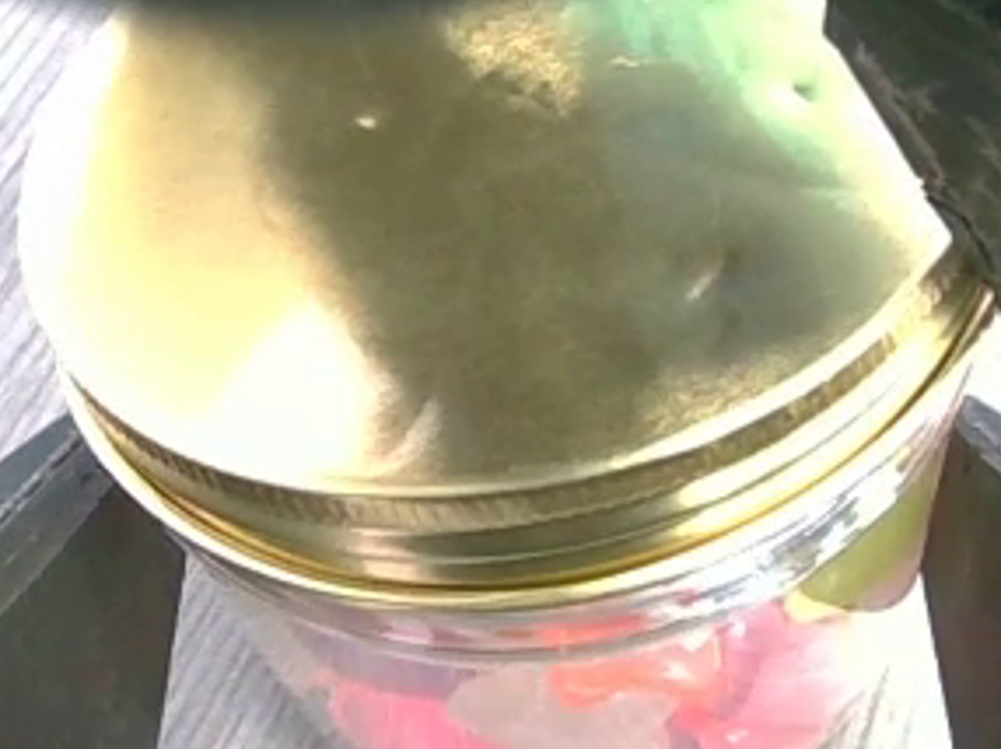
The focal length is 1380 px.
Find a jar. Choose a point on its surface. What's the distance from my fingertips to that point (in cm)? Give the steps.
Where the fingertips would meet: at (560, 393), depth ≈ 14.9 cm
Jar: at (523, 330), depth ≈ 9.4 cm
Forward = object depth − fingertip depth = 9.4 − 14.9 = -5.5 cm
Right of the fingertips ≈ -0.1 cm
Down from the fingertips ≈ -1.1 cm
Distance = √(forward² + right² + down²) = √((-5.5)² + (-0.1)² + (-1.1)²) = 5.6 cm
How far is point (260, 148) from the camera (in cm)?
10.8
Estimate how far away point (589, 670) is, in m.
0.108
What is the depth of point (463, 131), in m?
0.107
